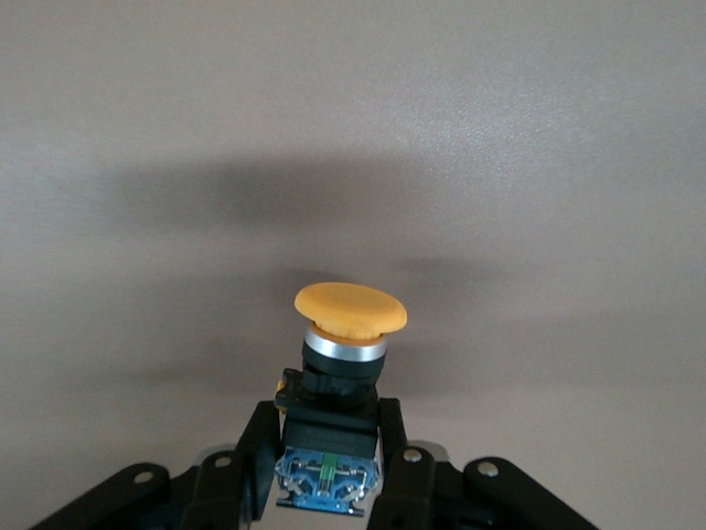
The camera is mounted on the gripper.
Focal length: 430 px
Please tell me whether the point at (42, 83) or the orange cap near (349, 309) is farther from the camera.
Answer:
The point at (42, 83).
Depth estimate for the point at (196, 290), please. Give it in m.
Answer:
0.198 m.
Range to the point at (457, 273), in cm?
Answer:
19.0 cm.
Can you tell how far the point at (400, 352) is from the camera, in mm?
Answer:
201 mm.
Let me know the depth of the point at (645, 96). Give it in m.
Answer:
0.169 m.
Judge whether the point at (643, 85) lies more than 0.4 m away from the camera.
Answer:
No.
